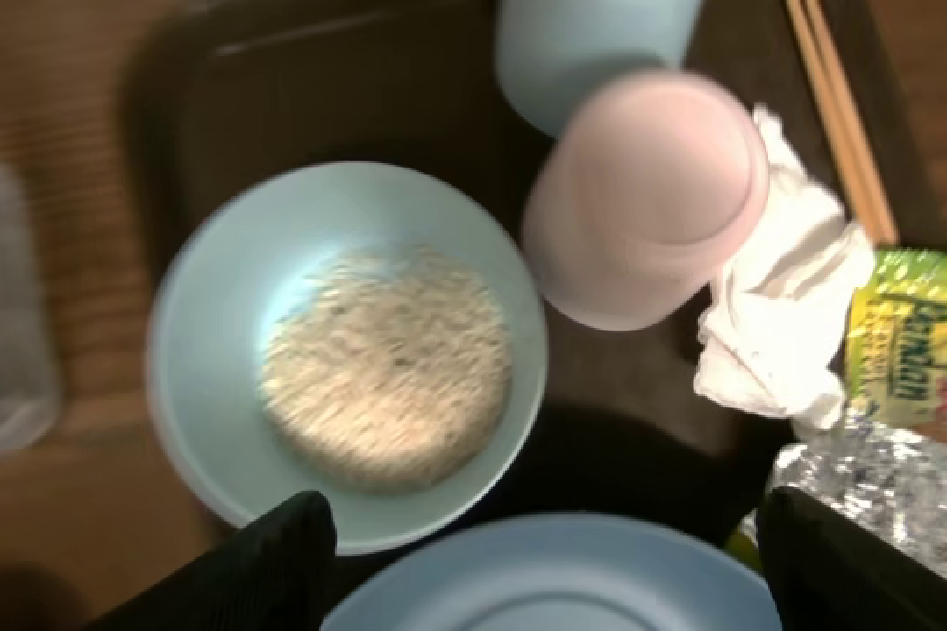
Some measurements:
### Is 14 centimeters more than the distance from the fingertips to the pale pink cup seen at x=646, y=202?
yes

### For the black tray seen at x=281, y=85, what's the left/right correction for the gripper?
left by 10.7 centimeters

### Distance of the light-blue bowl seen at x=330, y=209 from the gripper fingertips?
14.2 centimeters

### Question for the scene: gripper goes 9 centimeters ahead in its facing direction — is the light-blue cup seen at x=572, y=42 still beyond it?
yes

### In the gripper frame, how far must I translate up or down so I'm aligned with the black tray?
up by 5.6 centimeters

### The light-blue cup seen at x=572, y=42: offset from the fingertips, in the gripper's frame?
right by 0.8 centimeters, up by 7.1 centimeters, forward by 12.4 centimeters

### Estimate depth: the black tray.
22.9 centimeters

